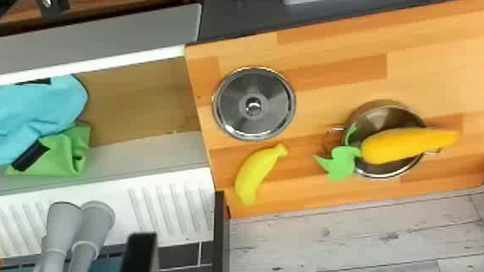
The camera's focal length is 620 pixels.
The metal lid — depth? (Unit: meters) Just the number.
0.711
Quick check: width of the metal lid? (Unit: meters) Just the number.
0.096
